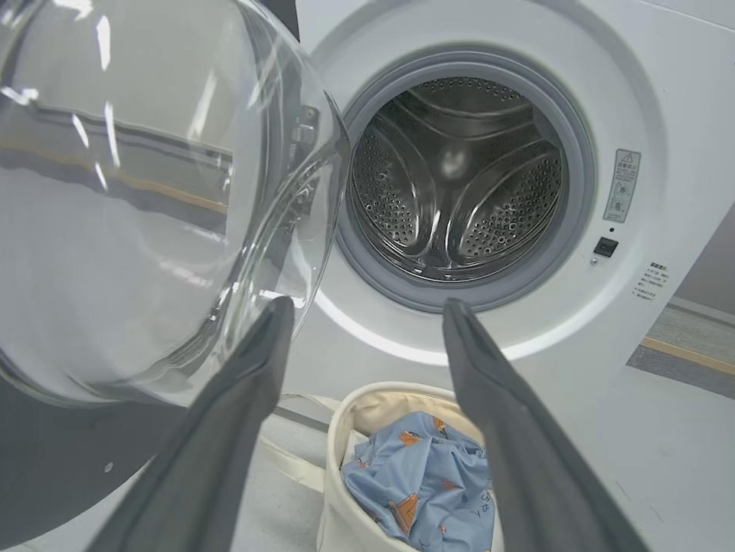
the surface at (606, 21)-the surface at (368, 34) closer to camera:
surface at (606, 21)
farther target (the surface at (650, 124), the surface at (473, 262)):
surface at (473, 262)
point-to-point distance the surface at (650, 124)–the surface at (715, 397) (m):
1.098
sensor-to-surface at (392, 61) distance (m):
0.415
